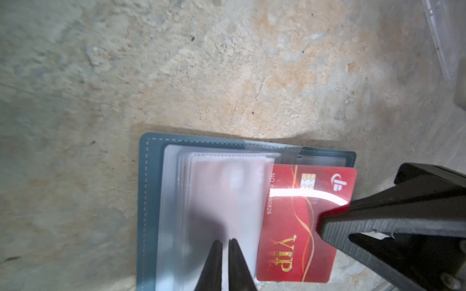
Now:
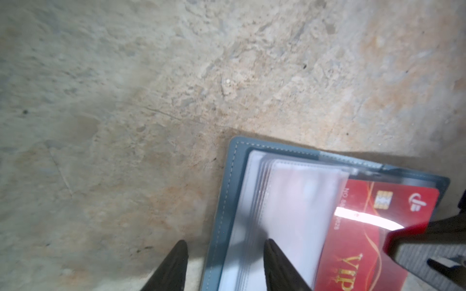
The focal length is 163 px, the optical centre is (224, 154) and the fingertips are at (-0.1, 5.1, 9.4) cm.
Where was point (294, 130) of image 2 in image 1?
[192, 108]
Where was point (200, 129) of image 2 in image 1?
[66, 106]
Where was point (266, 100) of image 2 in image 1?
[151, 74]
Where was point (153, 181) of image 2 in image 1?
[4, 172]
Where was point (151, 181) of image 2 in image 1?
[2, 173]
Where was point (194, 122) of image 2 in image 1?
[55, 98]
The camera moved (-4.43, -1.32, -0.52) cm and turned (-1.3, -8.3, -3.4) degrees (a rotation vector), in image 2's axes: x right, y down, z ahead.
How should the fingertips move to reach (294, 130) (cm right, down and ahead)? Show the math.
Match in image 1: (192, 108)
Lens distortion: small
Corrected for the turn = (192, 108) rotated by (1.3, 8.3, 3.4) degrees = (219, 104)
Parallax in x = 219 - 294 = -75 px
Pixels from centre = 219 - 224 = -5 px
Depth = (focal length * move right - pixels from centre * move ahead) / parallax = (163 * (-4.43) - (-5) * (-0.52)) / (-75) = (-722.09 - 2.6) / (-75) = -724.69 / (-75) = 9.7 cm
Right of the camera = (x - centre x) * depth / focal length = (294 - 224) * 9.7 / 163 = 4.2 cm
Down from the camera = (y - centre y) * depth / focal length = (130 - 154) * 9.7 / 163 = -1.4 cm
From the fingertips = (right, down, depth) - fingertips = (4.2, -1.4, 9.7) - (-0.1, 5.1, 9.4) = (4.3, -6.5, 0.3) cm
If I closed now, would that point be between the fingertips? no
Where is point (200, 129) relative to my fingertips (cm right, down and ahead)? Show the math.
Match in image 1: (66, 106)
Lens distortion: small
Corrected for the turn = (66, 106) rotated by (1.3, 8.3, 3.4) degrees = (108, 100)
Parallax in x = 108 - 200 = -92 px
Pixels from centre = 108 - 224 = -116 px
Depth = (focal length * move right - pixels from centre * move ahead) / parallax = (163 * (-4.43) - (-116) * (-0.52)) / (-92) = (-722.09 - 60.32) / (-92) = -782.41 / (-92) = 8.5 cm
Right of the camera = (x - centre x) * depth / focal length = (200 - 224) * 8.5 / 163 = -1.3 cm
Down from the camera = (y - centre y) * depth / focal length = (129 - 154) * 8.5 / 163 = -1.3 cm
From the fingertips = (right, down, depth) - fingertips = (-1.3, -1.3, 8.5) - (-0.1, 5.1, 9.4) = (-1.2, -6.4, -0.9) cm
If I closed now, would that point be between the fingertips? no
